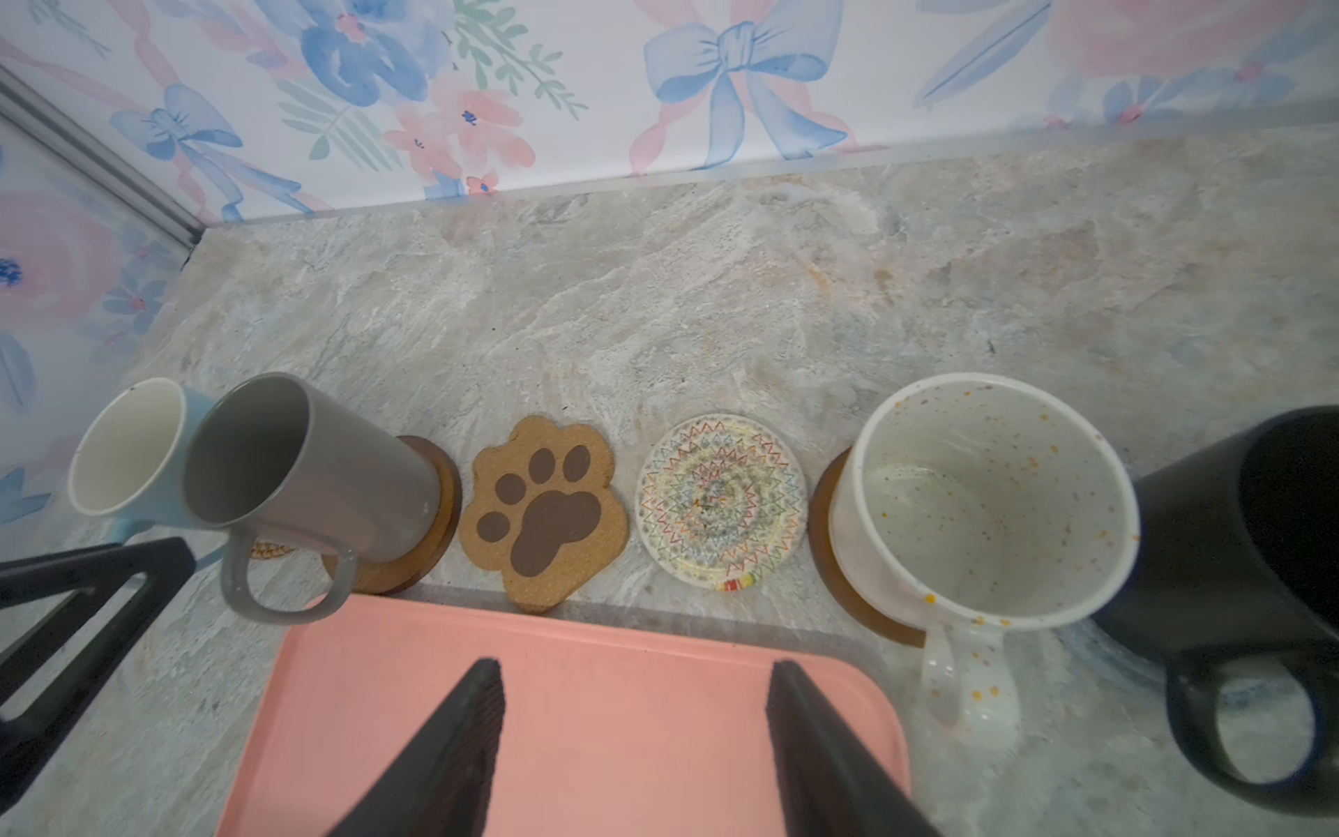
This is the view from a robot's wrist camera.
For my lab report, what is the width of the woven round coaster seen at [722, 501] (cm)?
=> 10.5 centimetres
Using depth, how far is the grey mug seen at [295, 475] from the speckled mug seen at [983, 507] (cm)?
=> 34.7 centimetres
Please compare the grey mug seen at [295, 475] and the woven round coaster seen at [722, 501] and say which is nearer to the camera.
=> the grey mug
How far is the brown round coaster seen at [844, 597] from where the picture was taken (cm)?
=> 25.5 centimetres
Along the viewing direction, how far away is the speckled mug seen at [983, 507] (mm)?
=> 244 millimetres
